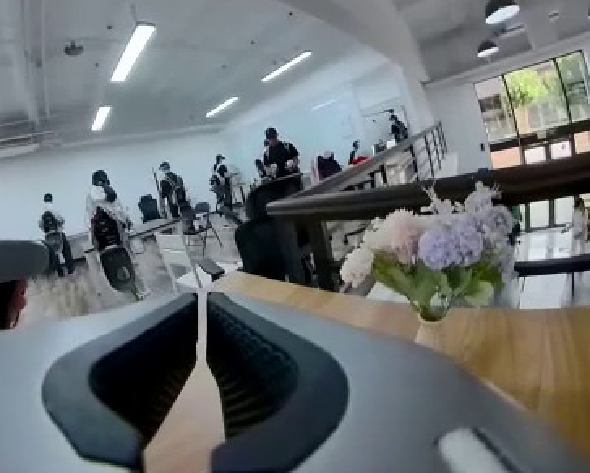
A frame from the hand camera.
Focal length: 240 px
The surface at (216,284) lies at roughly 3.1 feet from the camera.
In camera coordinates, the surface at (324,41) has a depth of 13.9 feet.
The picture puts the surface at (354,119) at a depth of 16.2 feet.
The distance from the camera to the surface at (354,60) is 14.5 feet.
